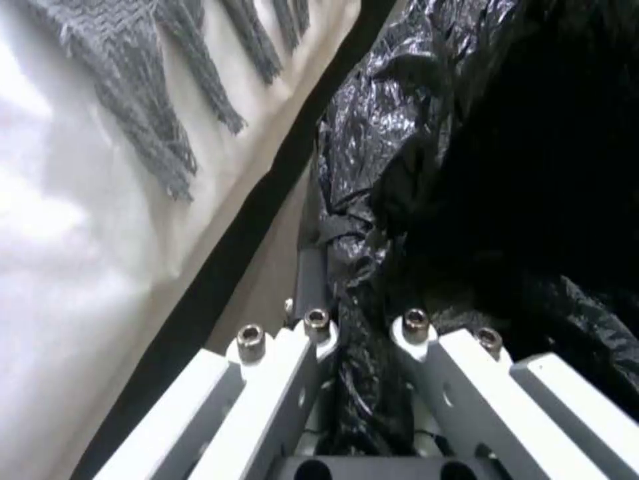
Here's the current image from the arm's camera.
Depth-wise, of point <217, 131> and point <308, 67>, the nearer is point <217, 131>.
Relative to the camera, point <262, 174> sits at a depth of 35.0 cm.
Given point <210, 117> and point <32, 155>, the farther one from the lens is point <210, 117>.
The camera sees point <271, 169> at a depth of 38.9 cm.
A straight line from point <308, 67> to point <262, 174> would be 12.1 cm long.
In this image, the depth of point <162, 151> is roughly 20.9 cm.
